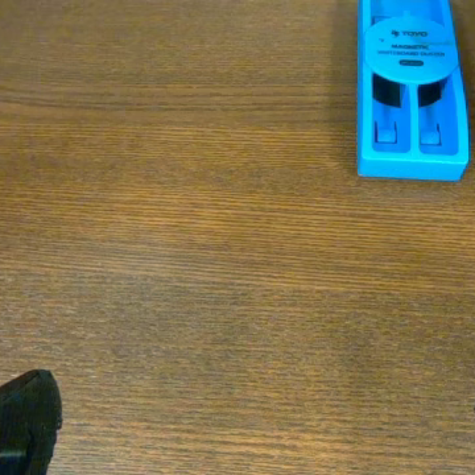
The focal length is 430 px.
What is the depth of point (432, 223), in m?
0.21
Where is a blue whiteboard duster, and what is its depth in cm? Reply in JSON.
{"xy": [412, 98], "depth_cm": 22.2}
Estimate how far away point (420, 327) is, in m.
0.19
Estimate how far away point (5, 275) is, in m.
0.21
